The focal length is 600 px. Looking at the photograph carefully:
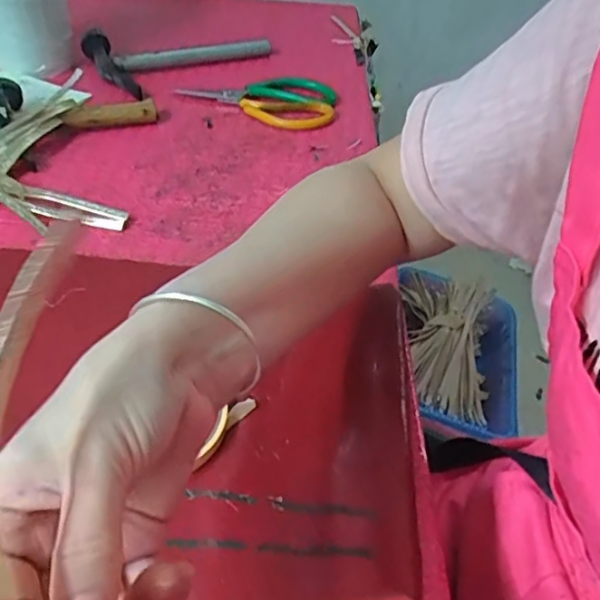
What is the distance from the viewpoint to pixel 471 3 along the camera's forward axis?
151.4cm

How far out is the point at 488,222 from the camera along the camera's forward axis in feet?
1.018

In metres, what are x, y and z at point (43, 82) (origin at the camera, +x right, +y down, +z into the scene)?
(-0.297, -0.251, 0.692)

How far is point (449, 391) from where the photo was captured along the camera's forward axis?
3.597ft

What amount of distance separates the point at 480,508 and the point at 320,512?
18.3cm

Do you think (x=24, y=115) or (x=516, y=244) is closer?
(x=516, y=244)

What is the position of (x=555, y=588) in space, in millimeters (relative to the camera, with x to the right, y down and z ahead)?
(144, 162, 337)

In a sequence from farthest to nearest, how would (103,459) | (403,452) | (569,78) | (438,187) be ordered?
1. (403,452)
2. (438,187)
3. (569,78)
4. (103,459)

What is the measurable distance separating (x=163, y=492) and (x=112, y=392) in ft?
0.157

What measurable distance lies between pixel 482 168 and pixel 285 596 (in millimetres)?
224

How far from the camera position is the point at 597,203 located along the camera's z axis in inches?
9.78

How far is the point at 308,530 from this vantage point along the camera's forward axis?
309mm

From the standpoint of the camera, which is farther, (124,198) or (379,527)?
(124,198)

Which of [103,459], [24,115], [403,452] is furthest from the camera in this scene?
[24,115]

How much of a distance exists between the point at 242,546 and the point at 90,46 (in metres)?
0.637

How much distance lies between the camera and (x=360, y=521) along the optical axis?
1.024 feet

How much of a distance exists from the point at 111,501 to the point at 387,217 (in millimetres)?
226

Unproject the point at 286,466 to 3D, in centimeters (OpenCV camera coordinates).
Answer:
(-0.7, 9.3, 33.6)

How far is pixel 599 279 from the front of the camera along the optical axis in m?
0.261

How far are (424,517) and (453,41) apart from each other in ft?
4.810

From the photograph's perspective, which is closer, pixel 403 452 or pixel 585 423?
pixel 585 423

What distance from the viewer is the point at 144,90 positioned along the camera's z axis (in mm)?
678

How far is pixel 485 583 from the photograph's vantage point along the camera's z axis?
0.398 m
